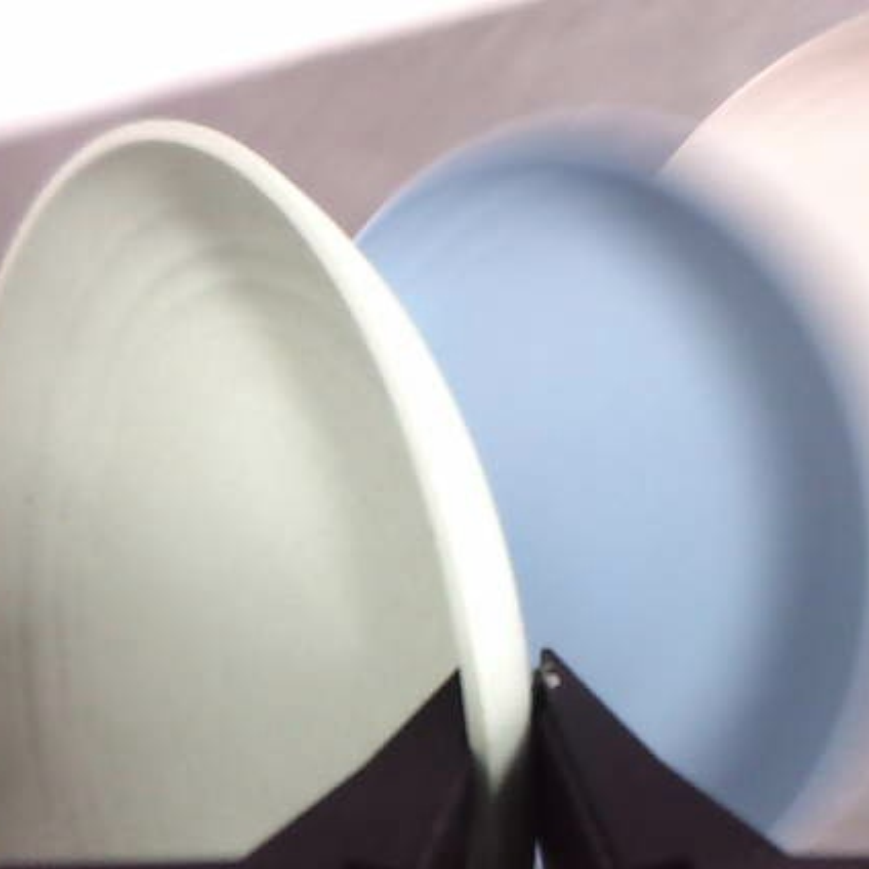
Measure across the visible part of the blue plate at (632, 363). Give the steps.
Actual size ≈ 17.7 cm
Edge pixels: (527, 136), (804, 787)
Size in pixels = √((804 - 527)² + (787 - 136)²) = 707 px
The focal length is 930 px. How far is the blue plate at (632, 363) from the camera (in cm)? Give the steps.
Depth = focal length × actual size / size in pixels = 930 × 17.7 / 707 = 23.3 cm
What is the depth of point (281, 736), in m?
0.18
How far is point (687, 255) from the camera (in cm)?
23.2
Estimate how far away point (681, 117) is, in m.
0.57
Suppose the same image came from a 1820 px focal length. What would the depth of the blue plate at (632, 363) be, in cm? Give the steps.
Depth = focal length × actual size / size in pixels = 1820 × 17.7 / 707 = 45.6 cm
